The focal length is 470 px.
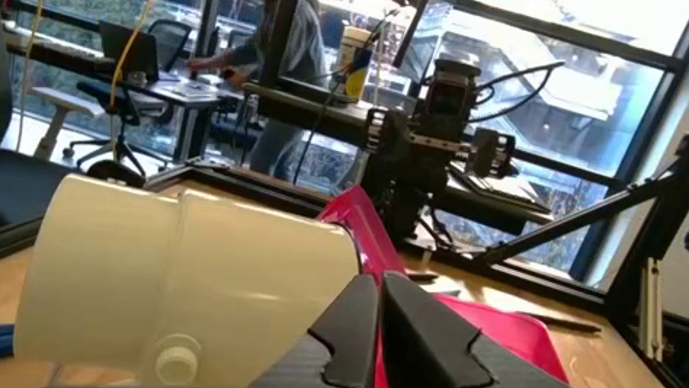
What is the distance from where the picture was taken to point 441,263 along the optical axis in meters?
0.762

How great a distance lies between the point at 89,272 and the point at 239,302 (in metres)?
0.062

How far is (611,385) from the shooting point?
1.772ft

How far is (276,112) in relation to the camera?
44.98 inches

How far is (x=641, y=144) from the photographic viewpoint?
10.113ft

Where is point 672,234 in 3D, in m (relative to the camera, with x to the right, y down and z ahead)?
(0.482, 0.060, 0.711)

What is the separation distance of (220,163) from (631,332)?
722 millimetres

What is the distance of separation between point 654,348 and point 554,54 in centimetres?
274.4

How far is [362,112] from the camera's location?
1197 mm

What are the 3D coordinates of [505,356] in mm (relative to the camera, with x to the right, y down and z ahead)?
(22, 23, 66)

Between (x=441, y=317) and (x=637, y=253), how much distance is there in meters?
0.778

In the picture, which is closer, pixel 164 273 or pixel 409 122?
pixel 164 273

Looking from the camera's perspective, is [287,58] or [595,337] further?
[287,58]

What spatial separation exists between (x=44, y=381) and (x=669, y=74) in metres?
3.573

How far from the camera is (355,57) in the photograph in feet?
4.669

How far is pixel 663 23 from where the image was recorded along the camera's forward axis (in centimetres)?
294.3

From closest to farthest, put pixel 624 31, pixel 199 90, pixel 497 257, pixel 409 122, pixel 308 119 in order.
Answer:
pixel 409 122 → pixel 497 257 → pixel 308 119 → pixel 199 90 → pixel 624 31

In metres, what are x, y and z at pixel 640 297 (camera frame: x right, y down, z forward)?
(0.445, 0.156, 0.722)

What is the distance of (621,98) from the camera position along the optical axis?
3.047m

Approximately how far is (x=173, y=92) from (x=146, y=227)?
6.596 feet

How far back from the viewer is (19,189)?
1250mm

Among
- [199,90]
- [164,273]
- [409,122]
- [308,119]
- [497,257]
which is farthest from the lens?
[199,90]

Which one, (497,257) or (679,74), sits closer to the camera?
(497,257)
